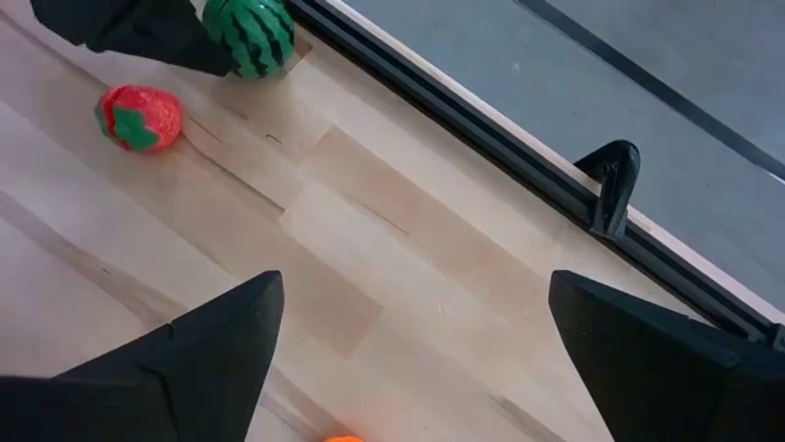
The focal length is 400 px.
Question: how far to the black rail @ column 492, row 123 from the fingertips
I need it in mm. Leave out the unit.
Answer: 229

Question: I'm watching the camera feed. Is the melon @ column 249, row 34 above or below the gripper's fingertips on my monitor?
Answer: Above.

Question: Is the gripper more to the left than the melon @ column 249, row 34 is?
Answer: No.

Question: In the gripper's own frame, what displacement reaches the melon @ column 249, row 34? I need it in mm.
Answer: left: 103, up: 77, forward: 186

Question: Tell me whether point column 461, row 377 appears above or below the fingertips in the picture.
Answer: Below.

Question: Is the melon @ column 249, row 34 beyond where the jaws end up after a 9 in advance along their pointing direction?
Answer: No.

